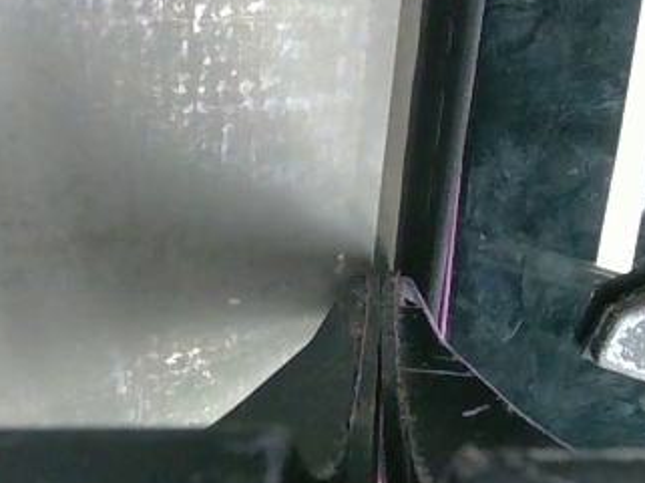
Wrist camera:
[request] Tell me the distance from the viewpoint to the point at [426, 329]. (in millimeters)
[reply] 114 mm
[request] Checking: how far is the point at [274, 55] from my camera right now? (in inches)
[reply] 4.6 in
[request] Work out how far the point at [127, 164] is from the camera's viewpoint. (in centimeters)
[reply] 11.2 cm
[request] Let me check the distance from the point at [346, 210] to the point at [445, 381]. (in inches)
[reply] 2.0 in
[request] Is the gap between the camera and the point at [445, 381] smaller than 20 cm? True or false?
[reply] true
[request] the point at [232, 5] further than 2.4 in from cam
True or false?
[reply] true
